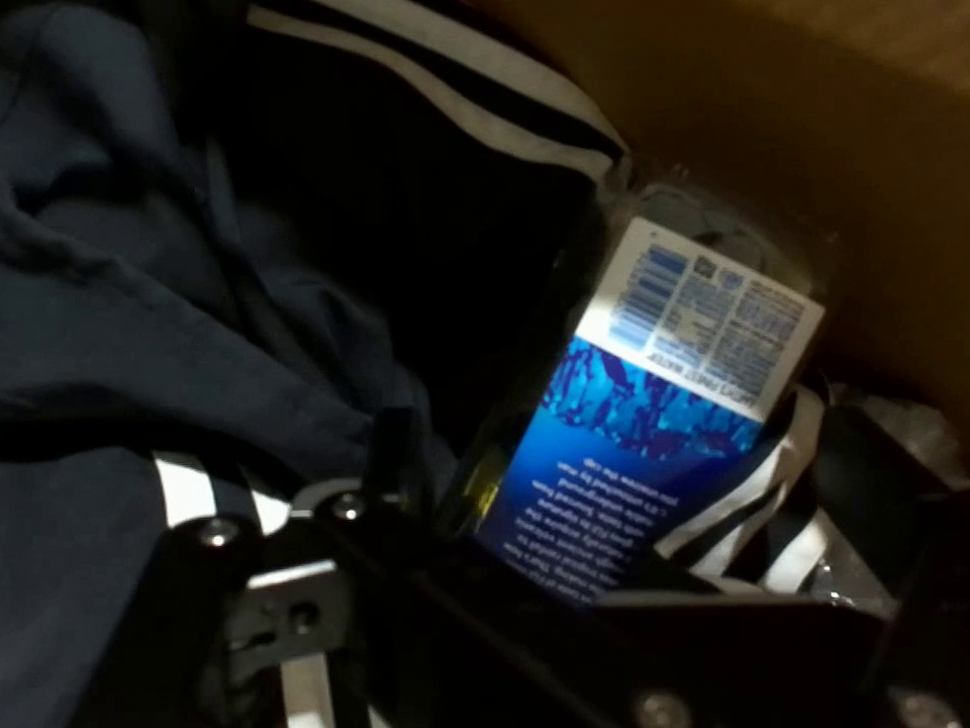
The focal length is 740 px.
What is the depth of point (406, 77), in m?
0.20
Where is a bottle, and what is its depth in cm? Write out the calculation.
Pixel: (651, 424)
Edge pixels: (567, 340), (748, 450)
Span in pixels = sqrt((748 - 567)^2 + (450 - 340)^2) = 212 px
True span: about 5.0 cm
Depth = focal length * true span / span in pixels = 740 * 5.0 / 212 = 17.5 cm
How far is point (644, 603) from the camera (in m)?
0.10
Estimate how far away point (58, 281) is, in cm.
14.7
